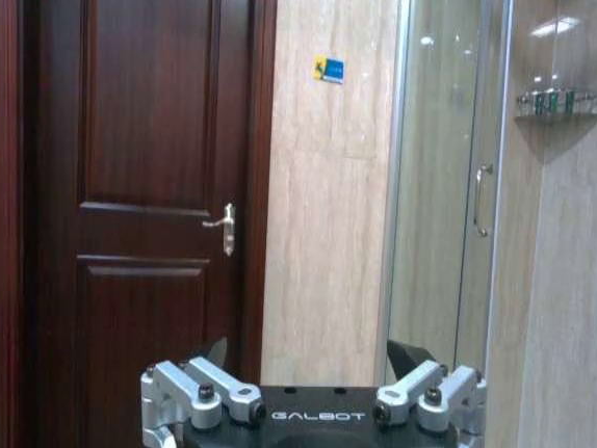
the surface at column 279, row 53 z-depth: 4.1 ft
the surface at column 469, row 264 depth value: 3.4 ft
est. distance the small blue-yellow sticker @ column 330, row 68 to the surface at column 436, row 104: 1.3 ft
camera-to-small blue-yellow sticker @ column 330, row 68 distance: 4.3 ft
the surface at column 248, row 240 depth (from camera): 4.1 ft
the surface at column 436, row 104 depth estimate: 4.1 ft
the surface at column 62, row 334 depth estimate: 3.8 ft
